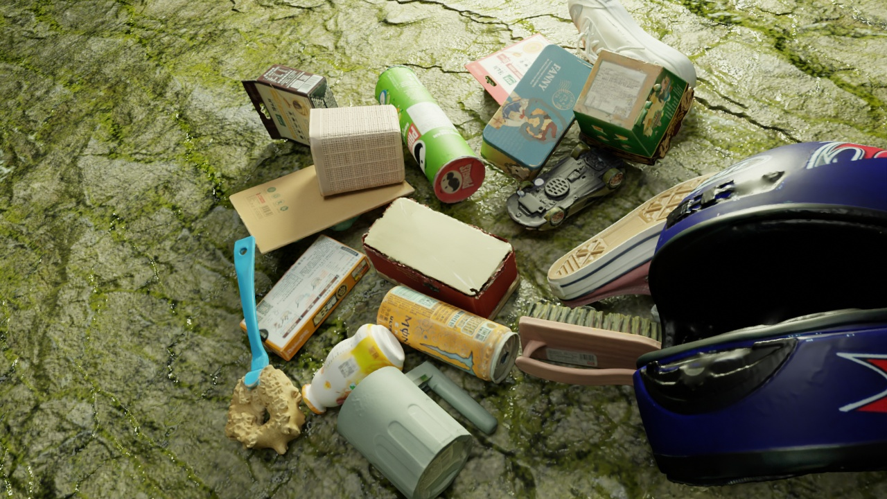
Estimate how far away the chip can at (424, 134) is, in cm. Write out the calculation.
Edge pixels: (387, 68), (471, 195)
True size parallel to the image plane: about 20.6 cm
Size in pixels = sqrt((471 - 387)^2 + (195 - 68)^2) = 152 px
Focal length: about 640 px
Depth = focal length * true size / size in pixels = 640 * 20.6 / 152 = 86.7 cm
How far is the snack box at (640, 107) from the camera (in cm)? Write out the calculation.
Edge pixels: (583, 85), (678, 129)
True size parallel to the image plane: about 12.4 cm
Size in pixels = sqrt((678 - 583)^2 + (129 - 85)^2) = 105 px
Depth = focal length * true size / size in pixels = 640 * 12.4 / 105 = 75.6 cm
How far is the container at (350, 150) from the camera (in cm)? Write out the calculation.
Edge pixels: (310, 149), (402, 149)
True size parallel to the image plane: about 11.9 cm
Size in pixels = 402 - 310 = 92 px
Depth = focal length * true size / size in pixels = 640 * 11.9 / 92 = 82.8 cm
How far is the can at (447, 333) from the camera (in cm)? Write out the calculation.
Edge pixels: (379, 306), (514, 360)
True size parallel to the image plane: about 15.2 cm
Size in pixels = sqrt((514 - 379)^2 + (360 - 306)^2) = 145 px
Depth = focal length * true size / size in pixels = 640 * 15.2 / 145 = 67.1 cm
